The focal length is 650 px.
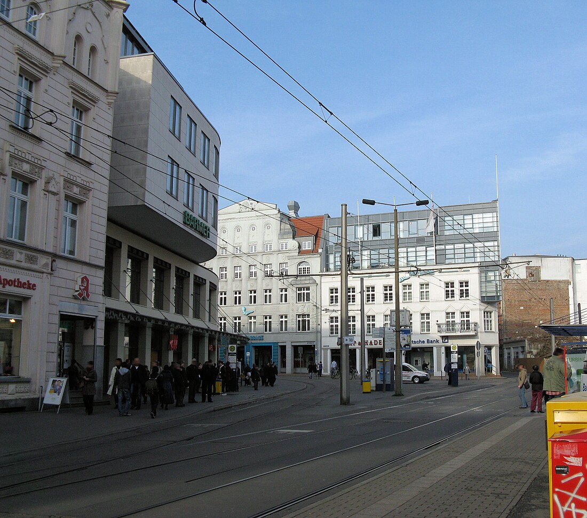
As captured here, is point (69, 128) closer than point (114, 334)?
Yes

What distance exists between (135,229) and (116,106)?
5980mm

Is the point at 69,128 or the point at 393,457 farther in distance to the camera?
the point at 69,128

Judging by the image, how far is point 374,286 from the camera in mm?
70375

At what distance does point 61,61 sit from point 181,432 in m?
14.0

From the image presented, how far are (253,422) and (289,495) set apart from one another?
10828mm

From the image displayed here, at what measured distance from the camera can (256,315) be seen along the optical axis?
2852 inches

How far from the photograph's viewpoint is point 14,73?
68.0 feet

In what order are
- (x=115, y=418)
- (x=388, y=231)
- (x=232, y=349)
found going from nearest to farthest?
1. (x=115, y=418)
2. (x=232, y=349)
3. (x=388, y=231)

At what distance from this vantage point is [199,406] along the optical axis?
78.7 feet

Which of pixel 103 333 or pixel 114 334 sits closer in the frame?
pixel 103 333

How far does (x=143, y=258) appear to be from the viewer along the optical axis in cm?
3341

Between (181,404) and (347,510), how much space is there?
17.8 meters

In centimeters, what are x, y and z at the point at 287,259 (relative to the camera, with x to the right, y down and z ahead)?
(-67, 6, 7125)

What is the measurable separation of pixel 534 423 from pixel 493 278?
51059 millimetres

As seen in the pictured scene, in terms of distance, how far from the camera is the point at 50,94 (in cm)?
2253

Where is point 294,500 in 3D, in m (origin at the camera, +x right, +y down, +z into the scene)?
(0.02, 2.85, 7.69)

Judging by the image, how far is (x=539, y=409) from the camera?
2025 centimetres

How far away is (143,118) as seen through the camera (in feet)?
92.4

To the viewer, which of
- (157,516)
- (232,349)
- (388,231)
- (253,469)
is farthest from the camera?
(388,231)

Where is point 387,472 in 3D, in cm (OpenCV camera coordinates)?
(132, 298, 913)

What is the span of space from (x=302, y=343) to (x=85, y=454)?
58.3 metres

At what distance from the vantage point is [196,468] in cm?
1028
